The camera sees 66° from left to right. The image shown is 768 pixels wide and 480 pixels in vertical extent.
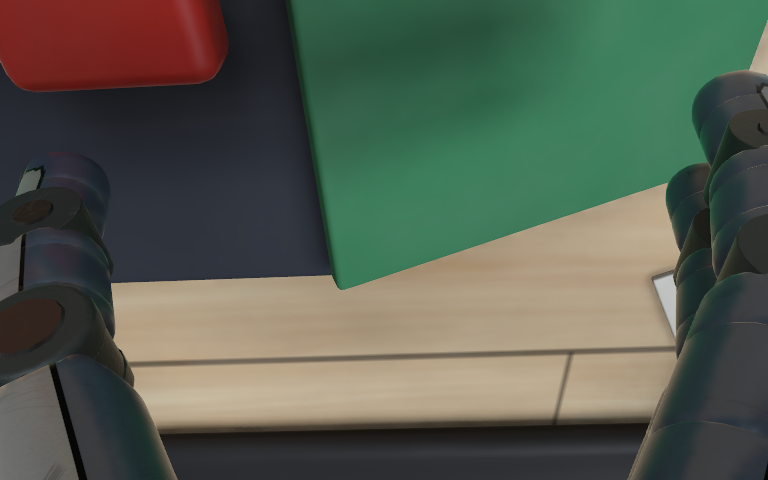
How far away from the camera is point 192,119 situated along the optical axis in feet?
0.490

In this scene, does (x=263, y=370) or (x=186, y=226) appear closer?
(x=186, y=226)

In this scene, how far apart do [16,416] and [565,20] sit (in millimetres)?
138

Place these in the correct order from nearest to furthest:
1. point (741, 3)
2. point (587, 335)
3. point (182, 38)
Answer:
1. point (182, 38)
2. point (741, 3)
3. point (587, 335)

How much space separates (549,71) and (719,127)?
0.064 meters

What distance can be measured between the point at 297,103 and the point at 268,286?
131 millimetres

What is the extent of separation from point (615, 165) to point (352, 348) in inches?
6.14

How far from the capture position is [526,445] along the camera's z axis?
1.053 feet

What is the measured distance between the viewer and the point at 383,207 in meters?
0.161

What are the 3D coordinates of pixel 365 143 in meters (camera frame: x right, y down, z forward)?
(-0.005, -0.024, 0.146)

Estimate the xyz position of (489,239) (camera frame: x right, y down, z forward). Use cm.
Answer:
(3.3, 0.0, 18.5)

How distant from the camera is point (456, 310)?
0.888 ft

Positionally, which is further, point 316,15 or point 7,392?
point 316,15

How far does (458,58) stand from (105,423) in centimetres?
10.9

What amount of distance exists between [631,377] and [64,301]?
286 mm

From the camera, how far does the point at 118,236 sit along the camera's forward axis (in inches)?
6.92

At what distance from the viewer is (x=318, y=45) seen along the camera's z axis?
126 millimetres

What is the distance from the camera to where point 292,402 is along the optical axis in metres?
0.322

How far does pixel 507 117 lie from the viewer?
0.158 metres

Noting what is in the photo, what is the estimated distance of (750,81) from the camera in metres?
0.101

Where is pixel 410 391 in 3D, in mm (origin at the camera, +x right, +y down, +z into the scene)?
(14, 80, 314)

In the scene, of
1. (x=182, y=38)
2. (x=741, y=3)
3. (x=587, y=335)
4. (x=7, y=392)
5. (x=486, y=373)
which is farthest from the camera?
(x=486, y=373)

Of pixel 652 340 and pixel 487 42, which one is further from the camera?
pixel 652 340
